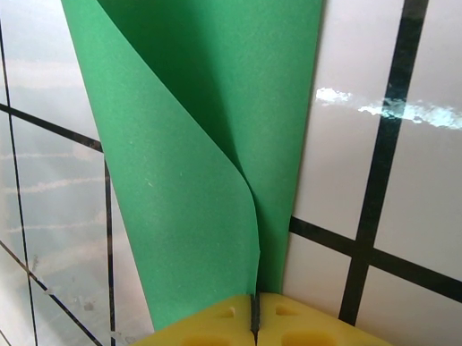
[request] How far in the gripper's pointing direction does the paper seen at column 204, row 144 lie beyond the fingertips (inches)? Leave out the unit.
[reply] 0.6
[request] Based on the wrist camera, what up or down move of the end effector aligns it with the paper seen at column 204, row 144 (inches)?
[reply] up 1.7
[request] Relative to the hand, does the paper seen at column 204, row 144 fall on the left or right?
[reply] left
